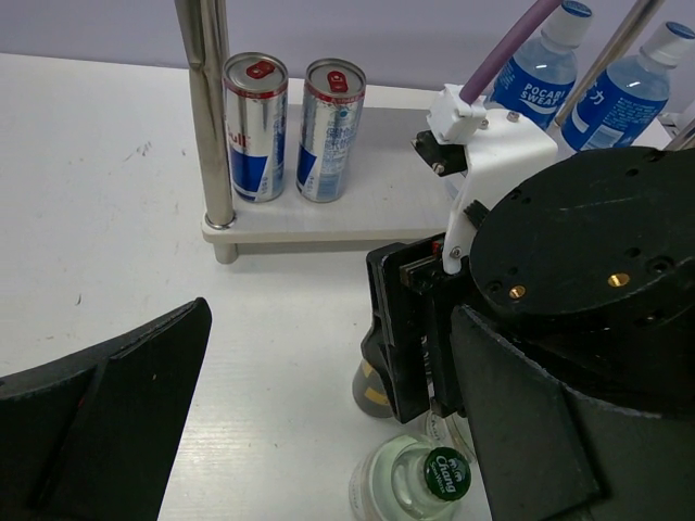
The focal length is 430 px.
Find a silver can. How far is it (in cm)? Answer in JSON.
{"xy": [254, 76], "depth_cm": 33.7}
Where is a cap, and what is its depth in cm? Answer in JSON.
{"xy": [671, 40], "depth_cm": 33.3}
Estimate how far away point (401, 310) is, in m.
0.212
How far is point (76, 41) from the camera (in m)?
0.586
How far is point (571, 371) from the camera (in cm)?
8.8
